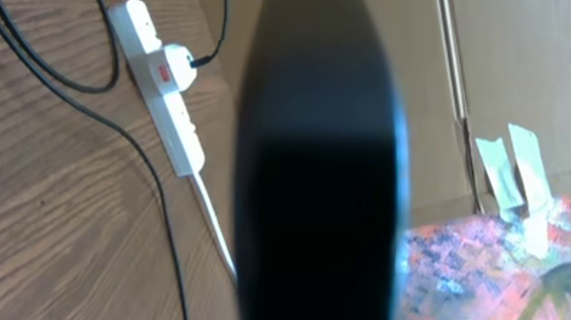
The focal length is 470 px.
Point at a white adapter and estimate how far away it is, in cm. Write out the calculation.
Pixel: (164, 72)
Edge pixels: (143, 95), (195, 73)
Size in the image = √((195 - 143)² + (95 - 73)²) = 56 px
Actual size ≈ 6.5 cm
Distance from the camera = focal length × actual size / size in the image = 470 × 6.5 / 56 = 54.6 cm
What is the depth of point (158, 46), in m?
0.544
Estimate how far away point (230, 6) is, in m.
0.881
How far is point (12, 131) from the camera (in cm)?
32.2
